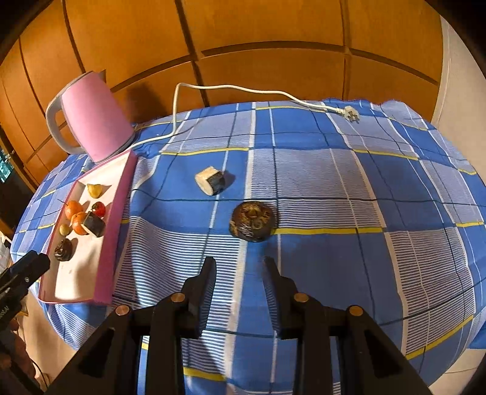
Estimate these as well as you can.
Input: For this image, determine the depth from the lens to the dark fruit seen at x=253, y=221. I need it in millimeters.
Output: I'd say 186 mm.
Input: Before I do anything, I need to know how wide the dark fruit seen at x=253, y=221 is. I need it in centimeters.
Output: Close to 5 cm.
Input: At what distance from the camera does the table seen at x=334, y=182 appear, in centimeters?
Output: Somewhere near 23 cm.
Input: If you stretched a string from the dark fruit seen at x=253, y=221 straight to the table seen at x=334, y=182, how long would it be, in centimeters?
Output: 13 cm or so.
